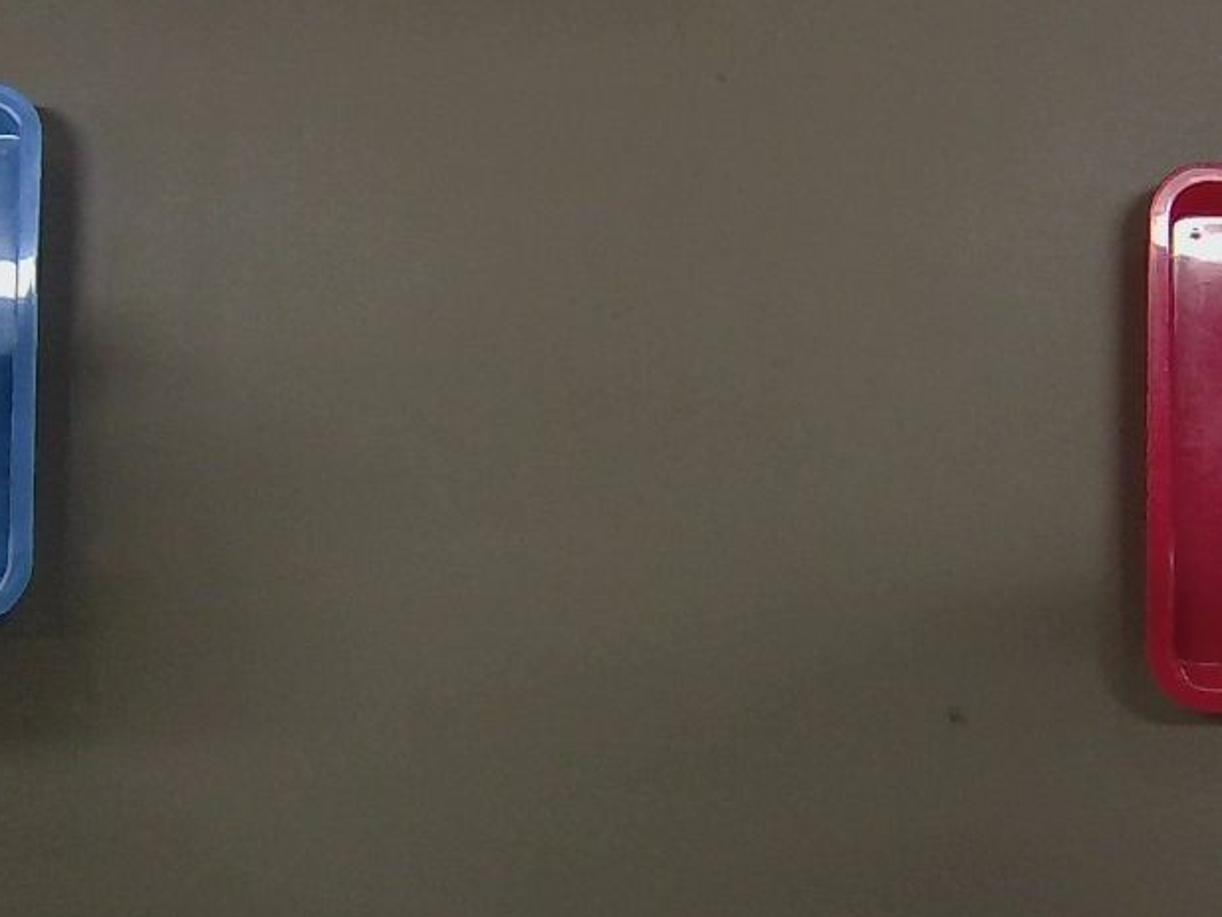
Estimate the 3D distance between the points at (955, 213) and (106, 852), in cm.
65.3
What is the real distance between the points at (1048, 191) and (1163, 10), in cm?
14.2
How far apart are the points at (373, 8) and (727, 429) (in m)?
0.357
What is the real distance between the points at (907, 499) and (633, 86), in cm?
31.7
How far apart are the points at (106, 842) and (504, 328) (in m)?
0.390
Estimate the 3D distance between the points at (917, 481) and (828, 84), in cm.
26.1
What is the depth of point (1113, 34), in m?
0.881
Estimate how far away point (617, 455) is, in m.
0.851
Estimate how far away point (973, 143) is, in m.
0.877
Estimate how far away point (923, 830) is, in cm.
82.6
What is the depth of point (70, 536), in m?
0.839
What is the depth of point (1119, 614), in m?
0.840
